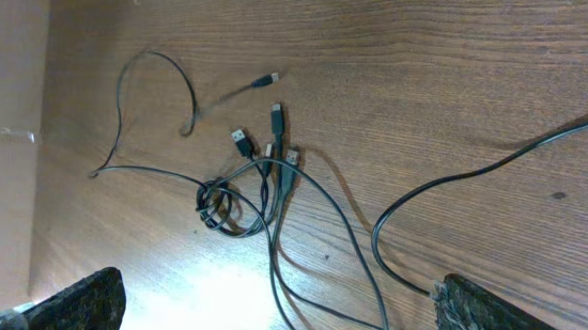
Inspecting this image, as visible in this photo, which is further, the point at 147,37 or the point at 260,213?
the point at 147,37

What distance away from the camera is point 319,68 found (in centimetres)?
31.9

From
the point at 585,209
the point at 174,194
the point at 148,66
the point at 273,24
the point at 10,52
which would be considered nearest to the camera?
the point at 585,209

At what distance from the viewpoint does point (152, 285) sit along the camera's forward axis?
48.0 centimetres

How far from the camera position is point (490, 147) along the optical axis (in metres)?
0.237

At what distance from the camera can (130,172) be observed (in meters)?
0.519

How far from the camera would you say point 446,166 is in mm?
253

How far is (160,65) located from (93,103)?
0.698 ft

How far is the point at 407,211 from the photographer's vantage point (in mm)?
269

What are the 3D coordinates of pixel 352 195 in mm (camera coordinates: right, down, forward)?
(49, 26, 298)

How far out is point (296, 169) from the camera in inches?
12.90

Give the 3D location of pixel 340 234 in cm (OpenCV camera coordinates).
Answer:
(4.0, 6.1, 30.5)

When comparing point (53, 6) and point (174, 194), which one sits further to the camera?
point (53, 6)

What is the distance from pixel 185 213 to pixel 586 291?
38.5cm

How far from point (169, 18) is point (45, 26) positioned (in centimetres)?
47.0

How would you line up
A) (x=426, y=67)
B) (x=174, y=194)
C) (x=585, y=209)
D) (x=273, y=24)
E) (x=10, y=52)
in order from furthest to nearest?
(x=10, y=52), (x=174, y=194), (x=273, y=24), (x=426, y=67), (x=585, y=209)

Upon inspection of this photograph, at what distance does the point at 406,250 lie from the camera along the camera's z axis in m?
0.270

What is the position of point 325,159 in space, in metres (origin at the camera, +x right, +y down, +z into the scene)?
(0.028, -0.005, 0.314)

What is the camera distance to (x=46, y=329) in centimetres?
6.4

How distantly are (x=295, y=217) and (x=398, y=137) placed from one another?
123 mm

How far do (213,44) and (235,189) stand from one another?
0.175m

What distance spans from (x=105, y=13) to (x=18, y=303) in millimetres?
707
